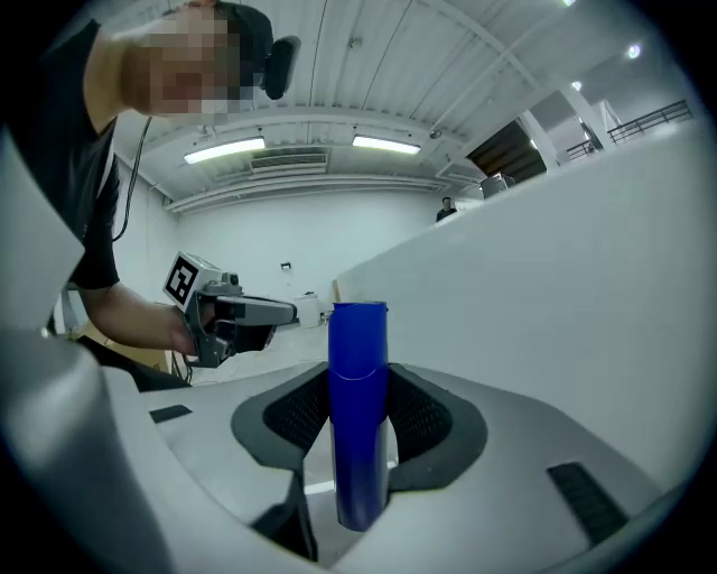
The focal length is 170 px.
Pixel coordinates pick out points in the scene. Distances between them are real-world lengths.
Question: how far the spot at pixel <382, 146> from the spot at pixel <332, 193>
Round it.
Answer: 1.5 metres

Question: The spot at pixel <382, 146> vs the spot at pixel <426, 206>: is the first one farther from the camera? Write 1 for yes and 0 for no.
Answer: 0

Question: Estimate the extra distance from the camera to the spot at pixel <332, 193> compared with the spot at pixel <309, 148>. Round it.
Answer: 0.9 metres

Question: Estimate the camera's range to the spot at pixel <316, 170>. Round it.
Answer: 2.7 metres

